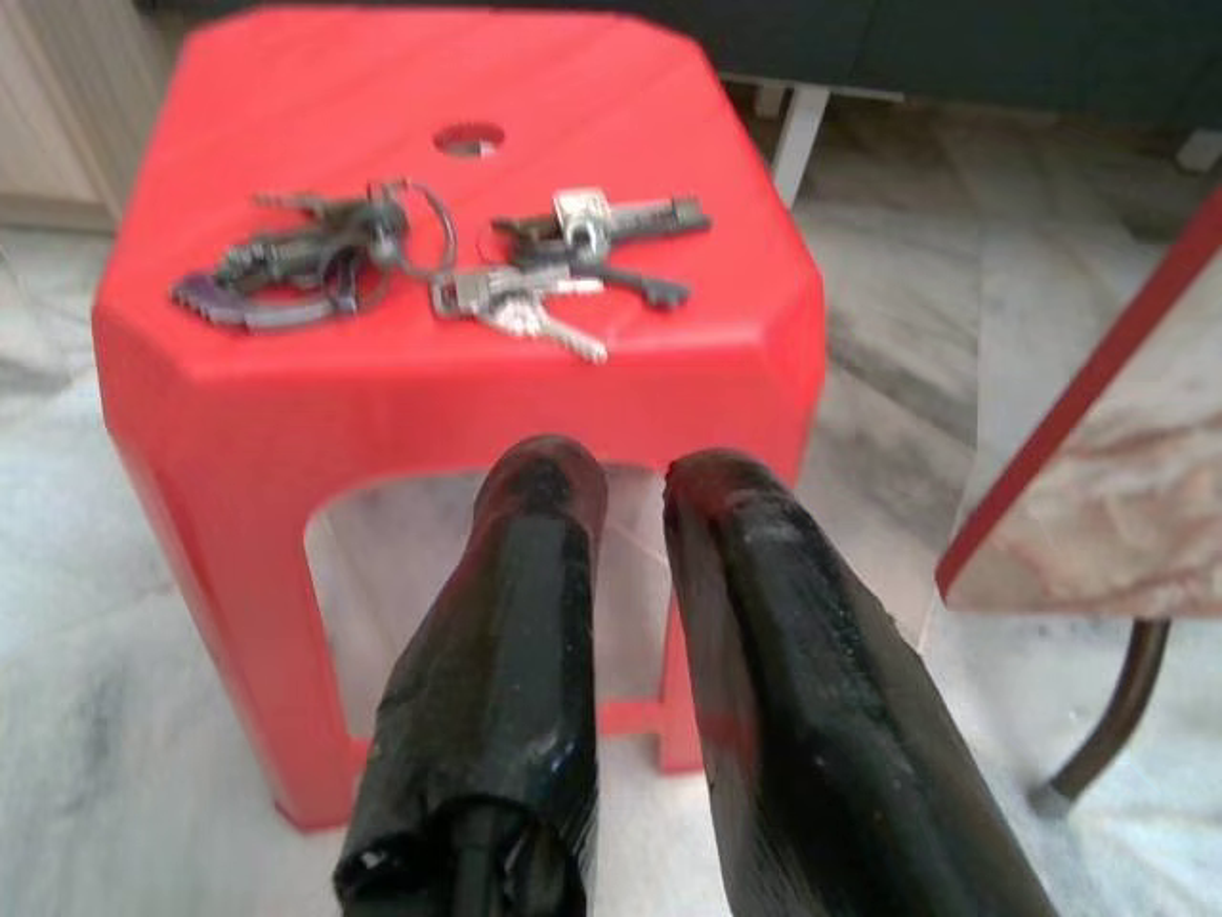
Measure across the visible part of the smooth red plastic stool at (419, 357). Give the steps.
Actual size ≈ 27.7 cm
Edge pixels: (138, 486), (776, 196)
Apparent size = √((776 - 138)² + (486 - 196)²) = 701 px
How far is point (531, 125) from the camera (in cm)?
34.6
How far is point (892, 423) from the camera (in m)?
0.877
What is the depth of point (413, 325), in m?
0.264
